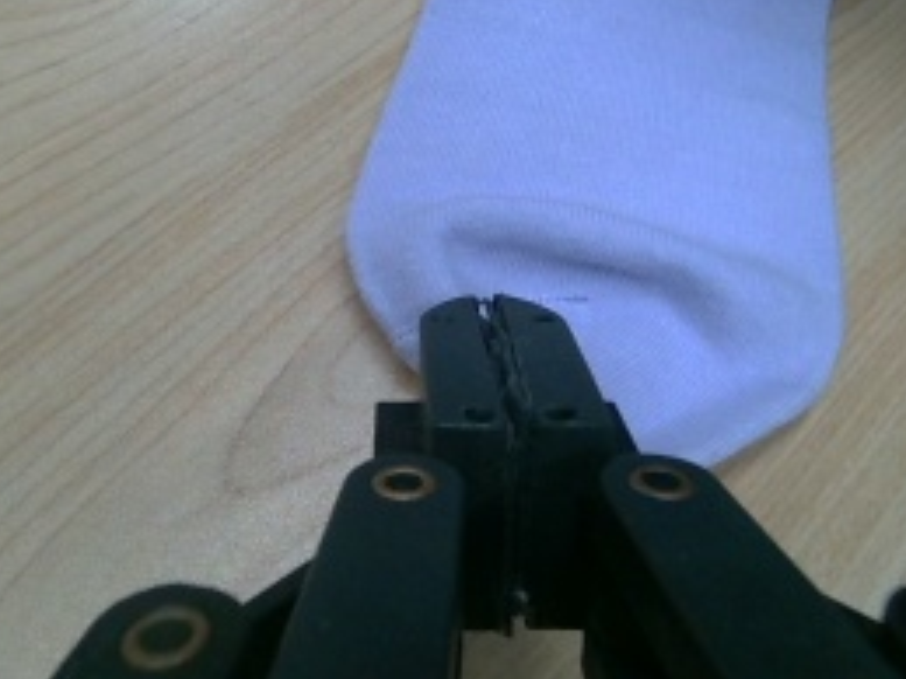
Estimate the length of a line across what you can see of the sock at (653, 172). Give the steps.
Actual size ≈ 8.4 cm
Opposite edges: (369, 156), (830, 183)
Size in pixels = √((830 − 369)² + (183 − 156)²) = 462 px
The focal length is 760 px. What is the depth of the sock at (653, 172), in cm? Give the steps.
Distance from the camera = focal length × actual size / size in pixels = 760 × 8.4 / 462 = 13.8 cm
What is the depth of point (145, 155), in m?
0.133
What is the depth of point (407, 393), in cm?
11.1
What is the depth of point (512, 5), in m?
0.151
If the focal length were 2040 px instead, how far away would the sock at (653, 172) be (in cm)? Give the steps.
Distance from the camera = focal length × actual size / size in pixels = 2040 × 8.4 / 462 = 37.1 cm
